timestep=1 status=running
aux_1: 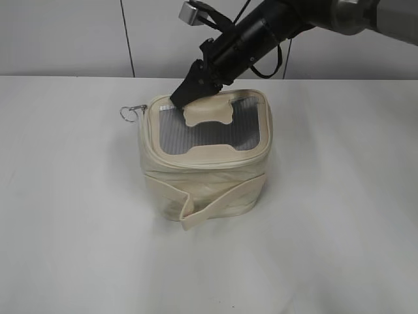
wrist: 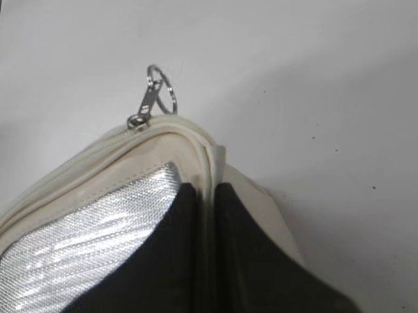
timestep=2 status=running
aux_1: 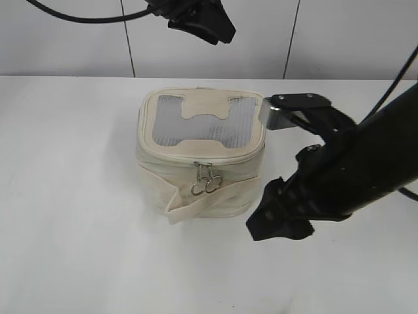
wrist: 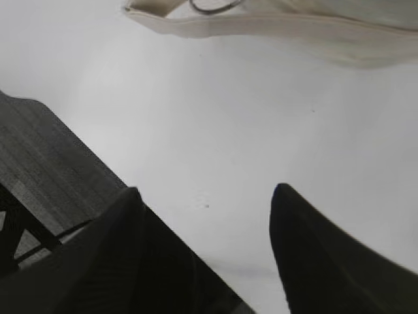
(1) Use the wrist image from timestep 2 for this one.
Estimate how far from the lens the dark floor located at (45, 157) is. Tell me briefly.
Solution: Depth: 121.4 centimeters.
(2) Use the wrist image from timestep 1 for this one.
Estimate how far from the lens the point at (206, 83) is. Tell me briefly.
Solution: I'd estimate 32.2 centimeters.
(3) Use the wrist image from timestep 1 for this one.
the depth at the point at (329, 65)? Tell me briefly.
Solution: Depth: 27.2 centimeters.
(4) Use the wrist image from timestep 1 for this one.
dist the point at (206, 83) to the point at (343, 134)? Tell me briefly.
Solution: They're about 14.1 centimeters apart.
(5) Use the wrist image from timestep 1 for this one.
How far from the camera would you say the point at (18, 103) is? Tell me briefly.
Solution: I'd say 43.2 centimeters.
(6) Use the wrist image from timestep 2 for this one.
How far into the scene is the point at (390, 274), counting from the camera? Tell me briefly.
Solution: Depth: 6.6 centimeters.
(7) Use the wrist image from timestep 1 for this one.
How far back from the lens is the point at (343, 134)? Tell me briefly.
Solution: Roughly 24.8 centimeters.
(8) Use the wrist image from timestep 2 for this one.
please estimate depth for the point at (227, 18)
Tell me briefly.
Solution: Close to 24.2 centimeters.
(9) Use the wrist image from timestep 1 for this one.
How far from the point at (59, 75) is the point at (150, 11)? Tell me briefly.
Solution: ~14.4 centimeters
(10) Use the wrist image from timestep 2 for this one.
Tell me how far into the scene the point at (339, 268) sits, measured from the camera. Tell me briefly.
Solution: Depth: 6.9 centimeters.
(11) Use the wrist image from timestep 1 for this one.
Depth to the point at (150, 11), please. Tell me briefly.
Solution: 39.3 centimeters from the camera.
